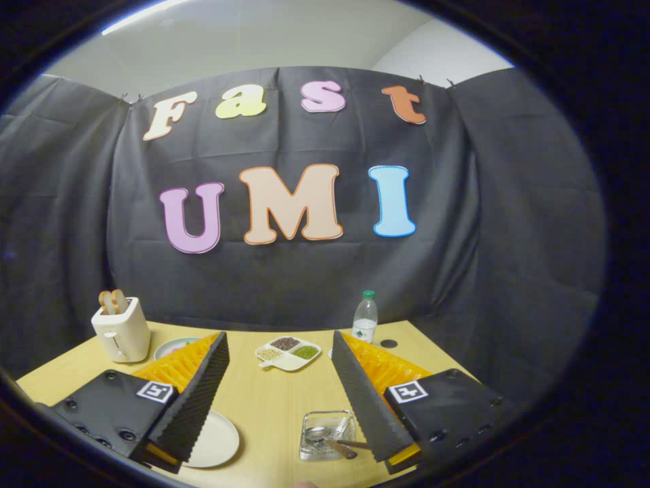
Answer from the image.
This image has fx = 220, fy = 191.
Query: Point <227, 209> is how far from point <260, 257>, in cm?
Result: ~23.6 centimetres
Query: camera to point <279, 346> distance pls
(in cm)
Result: ~58.1 centimetres
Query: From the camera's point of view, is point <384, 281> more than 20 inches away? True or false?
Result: true
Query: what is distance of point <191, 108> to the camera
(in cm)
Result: ~68.5 centimetres
